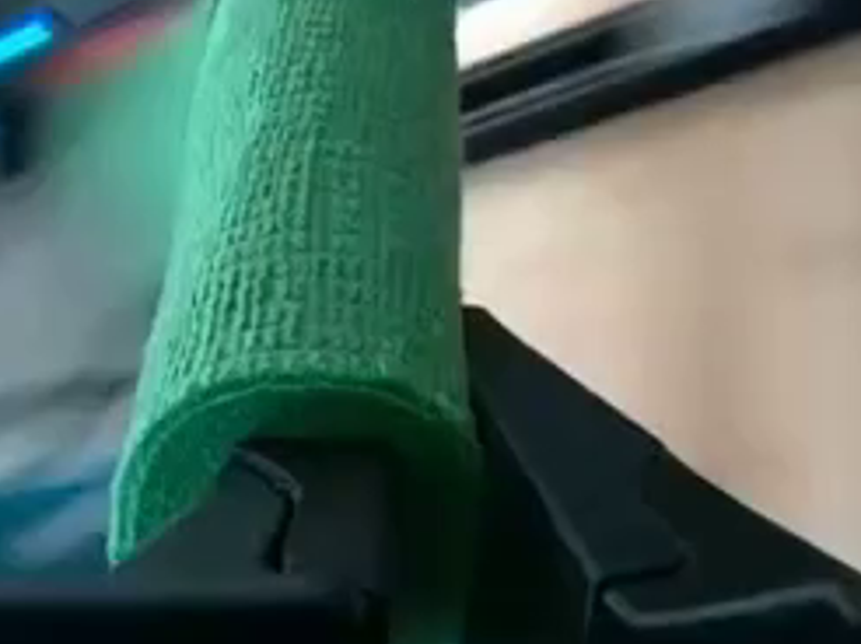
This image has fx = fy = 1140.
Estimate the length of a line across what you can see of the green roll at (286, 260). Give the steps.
Actual span ~ 2.6 cm
Edge pixels: (173, 241), (456, 291)
Span in pixels = sqrt((456 - 173)**2 + (291 - 241)**2) = 287 px
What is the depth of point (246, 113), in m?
0.114
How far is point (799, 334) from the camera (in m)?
0.423
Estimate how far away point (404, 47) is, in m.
0.123
